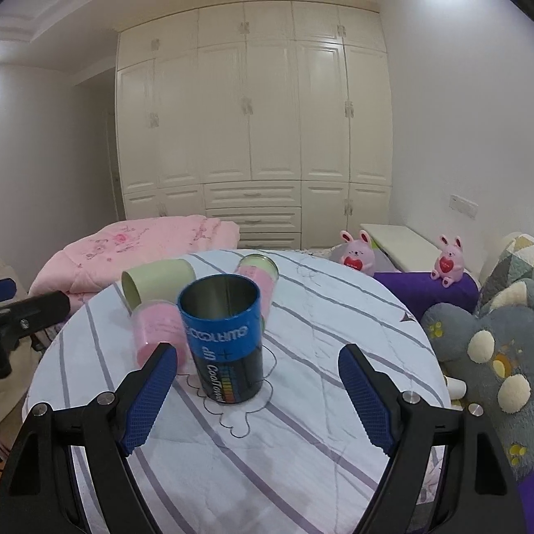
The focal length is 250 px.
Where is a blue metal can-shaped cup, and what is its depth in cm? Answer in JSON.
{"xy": [219, 307], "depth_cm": 23.1}
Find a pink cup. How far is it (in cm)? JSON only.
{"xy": [157, 319], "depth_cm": 25.3}
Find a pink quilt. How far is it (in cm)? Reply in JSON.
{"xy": [93, 262], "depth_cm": 91.4}
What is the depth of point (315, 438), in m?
0.18
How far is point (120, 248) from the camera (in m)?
1.10
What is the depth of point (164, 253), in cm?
103.7
